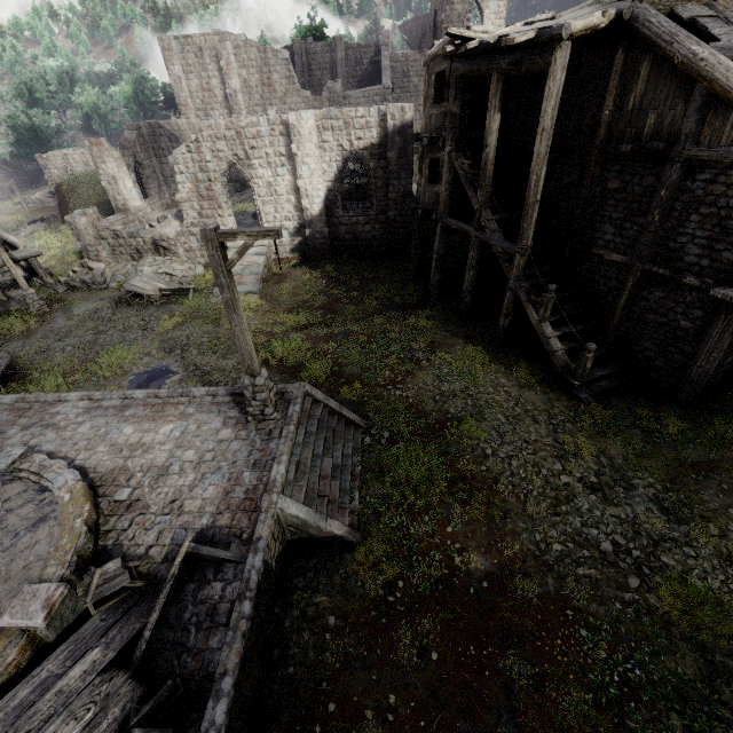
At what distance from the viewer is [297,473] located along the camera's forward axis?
8.52 meters

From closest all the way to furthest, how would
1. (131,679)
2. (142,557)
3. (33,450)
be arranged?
(131,679)
(142,557)
(33,450)

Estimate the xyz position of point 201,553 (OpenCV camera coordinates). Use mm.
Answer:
(-2919, 3303, 6465)

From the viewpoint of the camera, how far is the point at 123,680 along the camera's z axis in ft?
16.6

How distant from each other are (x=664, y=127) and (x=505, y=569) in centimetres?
1172

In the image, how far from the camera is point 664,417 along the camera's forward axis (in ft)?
34.1

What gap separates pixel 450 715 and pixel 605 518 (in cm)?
529

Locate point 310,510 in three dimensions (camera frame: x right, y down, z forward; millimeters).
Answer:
(-1196, 3095, 7891)

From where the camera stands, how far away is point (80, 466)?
8.70m

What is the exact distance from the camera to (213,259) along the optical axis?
7.34 metres

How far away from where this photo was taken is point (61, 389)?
13.6 m

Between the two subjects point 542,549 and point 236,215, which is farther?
point 236,215

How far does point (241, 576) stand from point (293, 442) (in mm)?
3123

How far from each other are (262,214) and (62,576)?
20.0 m

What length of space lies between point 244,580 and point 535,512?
653cm

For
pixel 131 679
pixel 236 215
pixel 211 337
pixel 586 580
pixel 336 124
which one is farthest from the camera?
pixel 236 215

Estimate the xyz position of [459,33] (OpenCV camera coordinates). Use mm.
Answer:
(2847, -10149, 11180)

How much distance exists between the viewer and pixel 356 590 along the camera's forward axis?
743cm

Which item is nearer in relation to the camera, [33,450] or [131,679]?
[131,679]

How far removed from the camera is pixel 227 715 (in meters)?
4.90

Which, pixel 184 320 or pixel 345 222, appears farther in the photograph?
pixel 345 222

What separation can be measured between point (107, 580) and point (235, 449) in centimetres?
337

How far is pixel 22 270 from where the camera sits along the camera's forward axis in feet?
78.2
